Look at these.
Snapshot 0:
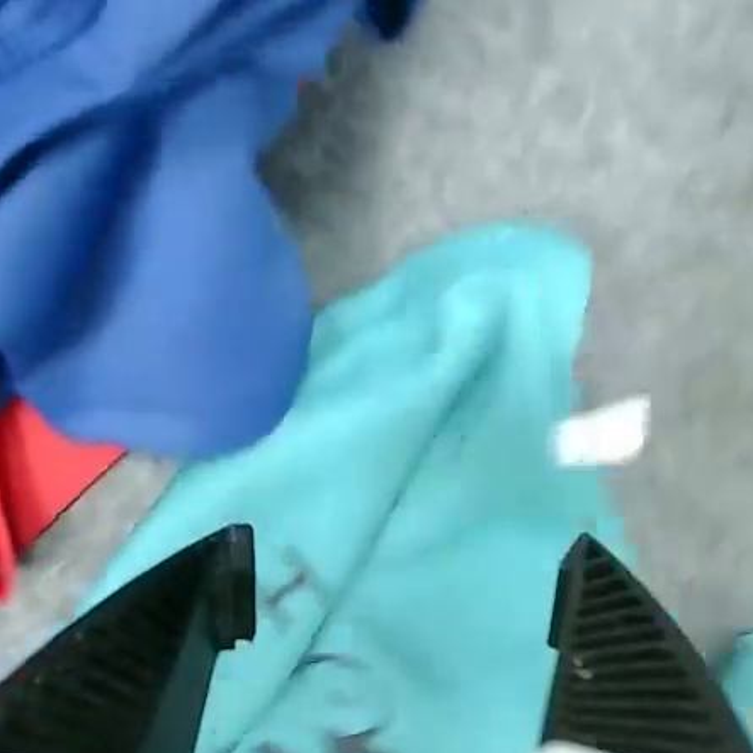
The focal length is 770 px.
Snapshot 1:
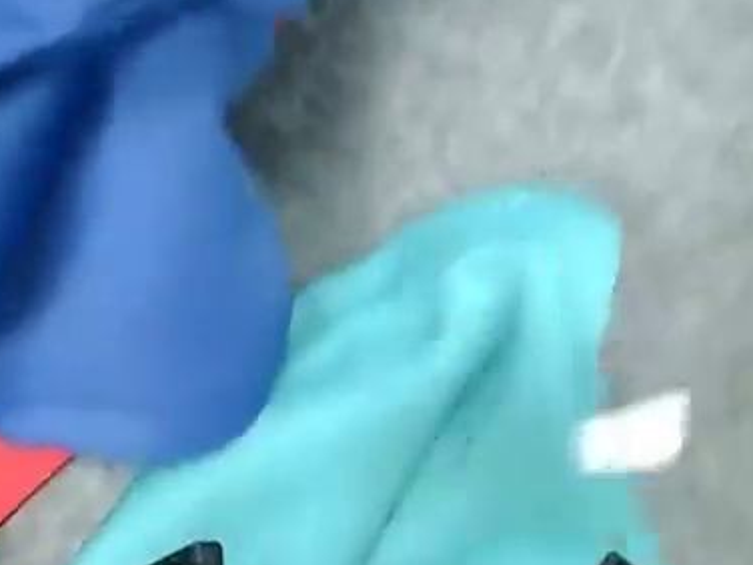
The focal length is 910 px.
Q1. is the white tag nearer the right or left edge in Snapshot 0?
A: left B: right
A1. B

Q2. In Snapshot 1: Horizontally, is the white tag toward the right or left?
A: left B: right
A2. B

